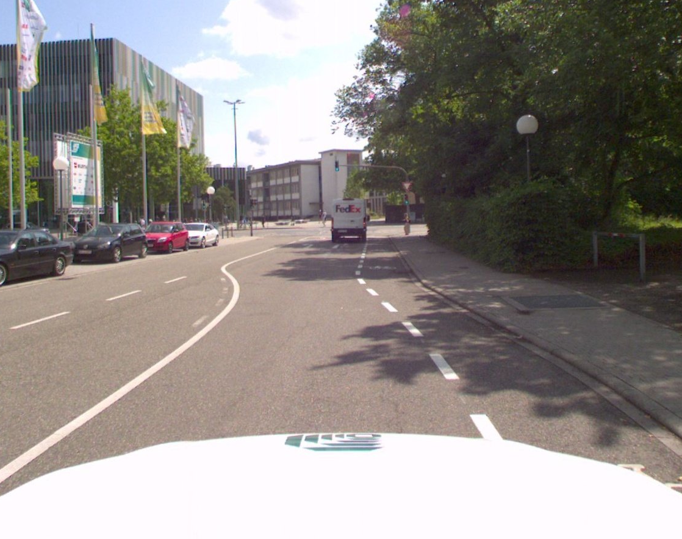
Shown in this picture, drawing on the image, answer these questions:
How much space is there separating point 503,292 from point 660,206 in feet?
101

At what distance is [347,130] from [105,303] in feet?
90.3

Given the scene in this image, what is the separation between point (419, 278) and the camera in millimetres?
14159

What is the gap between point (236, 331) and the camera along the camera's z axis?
7896 millimetres

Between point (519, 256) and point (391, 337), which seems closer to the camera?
point (391, 337)

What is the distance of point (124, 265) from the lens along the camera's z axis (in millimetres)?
21407

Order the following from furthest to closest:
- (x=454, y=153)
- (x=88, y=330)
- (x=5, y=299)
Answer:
(x=454, y=153) → (x=5, y=299) → (x=88, y=330)

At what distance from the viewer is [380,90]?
36303 millimetres

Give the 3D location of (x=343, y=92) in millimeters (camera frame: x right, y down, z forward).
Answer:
(115, -10423, 34354)

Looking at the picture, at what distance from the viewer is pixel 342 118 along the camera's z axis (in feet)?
116

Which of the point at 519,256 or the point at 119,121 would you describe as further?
the point at 119,121

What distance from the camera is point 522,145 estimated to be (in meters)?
21.9

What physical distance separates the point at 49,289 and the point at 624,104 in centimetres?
1492

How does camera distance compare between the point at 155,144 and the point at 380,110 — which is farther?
the point at 155,144

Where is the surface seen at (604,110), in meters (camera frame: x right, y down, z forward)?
(6.85, -4.11, 15.23)

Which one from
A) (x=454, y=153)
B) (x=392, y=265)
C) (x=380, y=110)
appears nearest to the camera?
(x=392, y=265)

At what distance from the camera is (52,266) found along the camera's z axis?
17111 millimetres

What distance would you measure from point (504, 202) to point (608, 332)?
768 centimetres

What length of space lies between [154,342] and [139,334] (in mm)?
603

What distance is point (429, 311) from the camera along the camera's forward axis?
376 inches

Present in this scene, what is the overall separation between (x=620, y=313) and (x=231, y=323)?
545 centimetres

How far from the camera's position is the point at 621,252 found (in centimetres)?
1414

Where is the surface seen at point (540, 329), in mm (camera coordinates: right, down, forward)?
(2459, 712, 7509)
